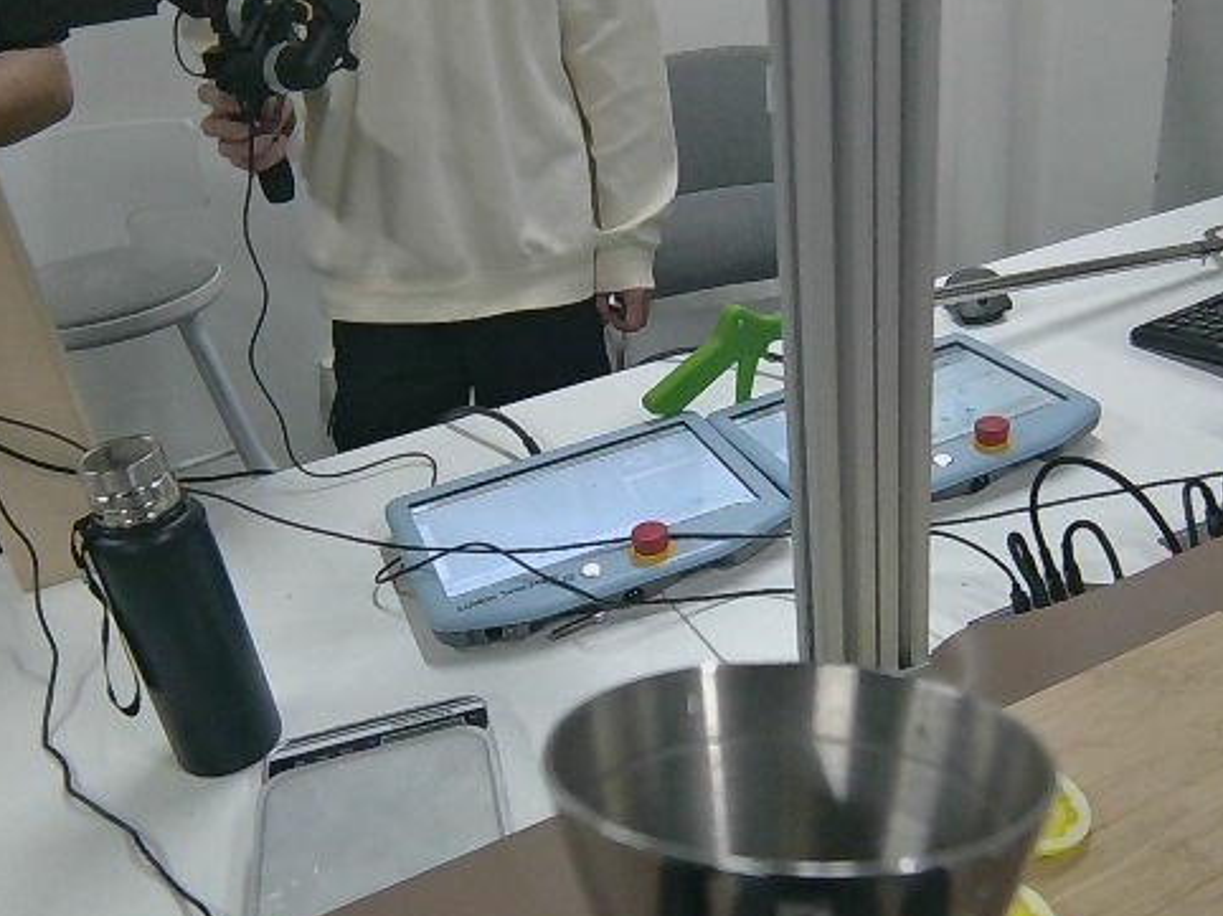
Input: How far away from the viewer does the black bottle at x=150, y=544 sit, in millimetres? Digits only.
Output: 698
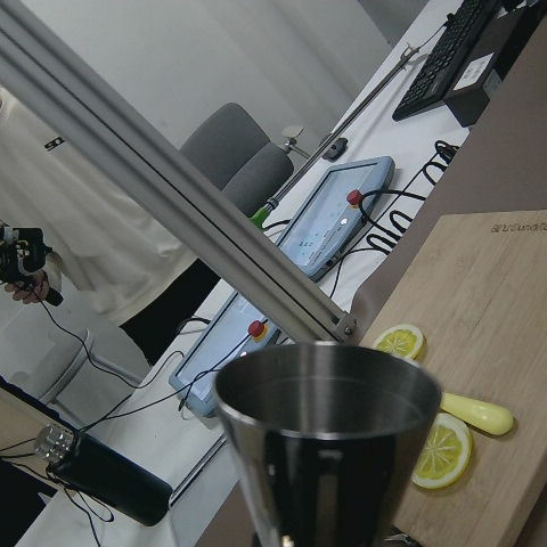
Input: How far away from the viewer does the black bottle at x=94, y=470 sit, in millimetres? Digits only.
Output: 775
